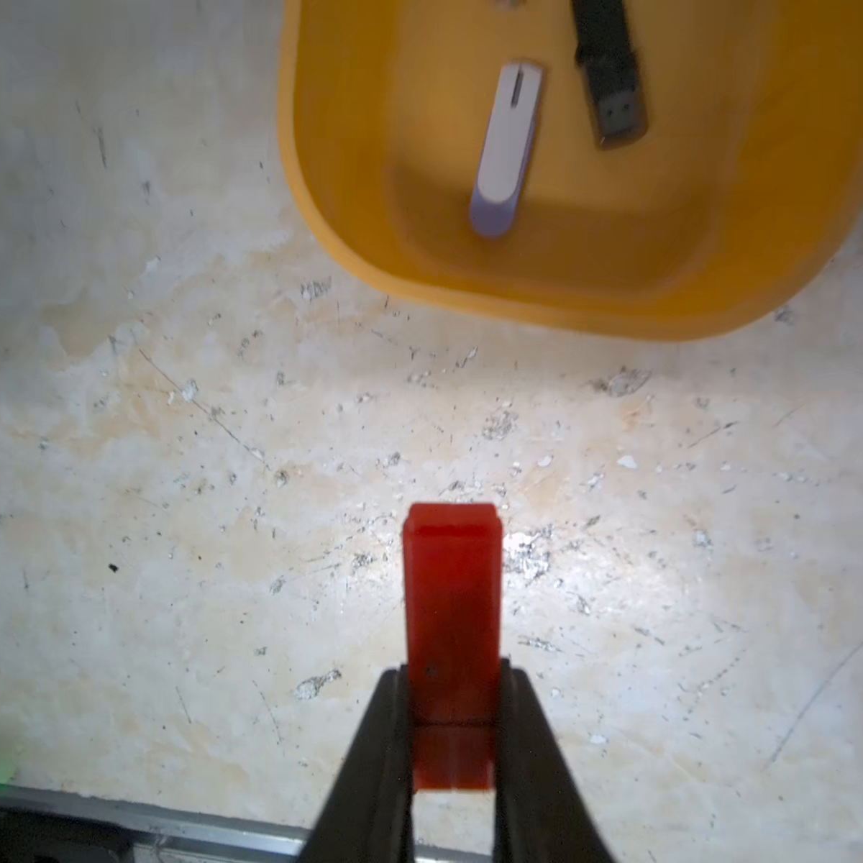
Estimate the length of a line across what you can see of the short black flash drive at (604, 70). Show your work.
Physical size: about 1.9 cm
Opposite edges: (584, 76), (637, 63)
Apparent size = sqrt((637 - 584)^2 + (76 - 63)^2) = 55 px
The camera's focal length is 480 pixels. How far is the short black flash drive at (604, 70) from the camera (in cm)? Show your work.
Depth = focal length * physical size / apparent size = 480 * 1.9 / 55 = 16.6 cm
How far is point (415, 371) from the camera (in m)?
0.21
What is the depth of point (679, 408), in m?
0.20
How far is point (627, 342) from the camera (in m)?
0.20
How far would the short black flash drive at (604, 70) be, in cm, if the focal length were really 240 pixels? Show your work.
Depth = focal length * physical size / apparent size = 240 * 1.9 / 55 = 8.3 cm
